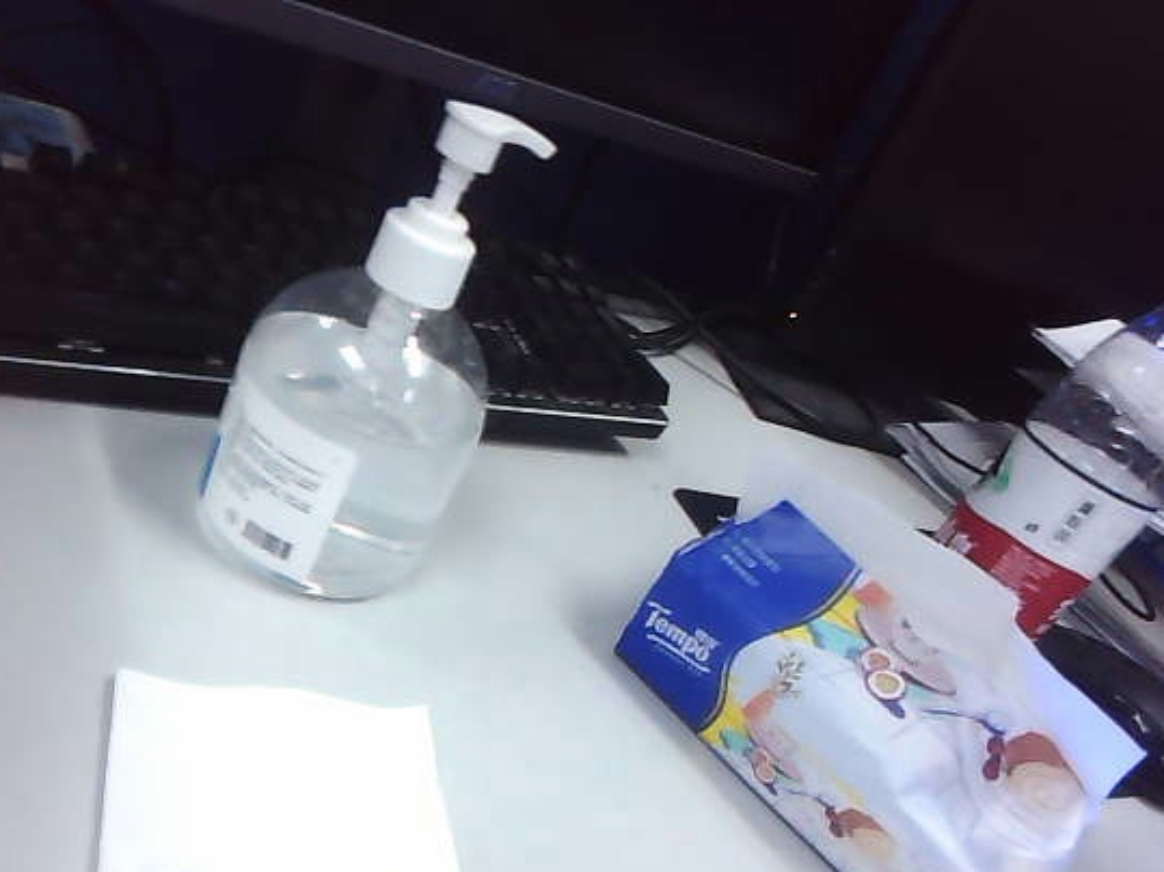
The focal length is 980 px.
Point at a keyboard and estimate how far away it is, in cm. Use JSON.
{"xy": [234, 260], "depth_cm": 43.0}
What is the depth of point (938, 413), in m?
0.772
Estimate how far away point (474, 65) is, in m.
0.454
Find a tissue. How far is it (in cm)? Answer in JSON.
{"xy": [264, 845], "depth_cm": 25.9}
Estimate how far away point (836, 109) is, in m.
0.627
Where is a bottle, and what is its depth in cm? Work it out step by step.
Location: (342, 443)
Endpoints: (298, 593), (453, 103)
Size in the image = √((453 - 298)² + (593 - 103)²) = 514 px
True size ≈ 16.4 cm
Depth = focal length × true size / size in the image = 980 × 16.4 / 514 = 31.3 cm
